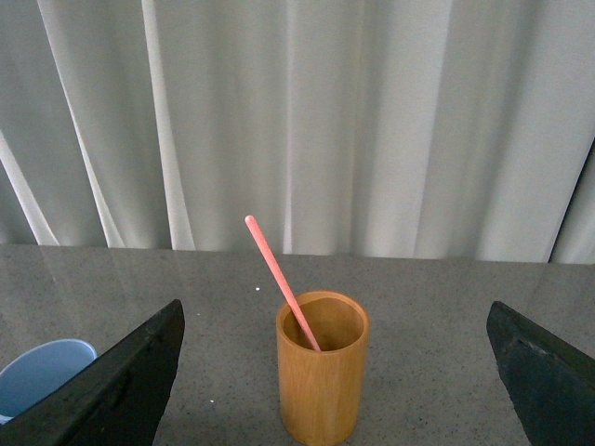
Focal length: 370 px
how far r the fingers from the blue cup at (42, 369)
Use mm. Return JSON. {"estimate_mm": 347}
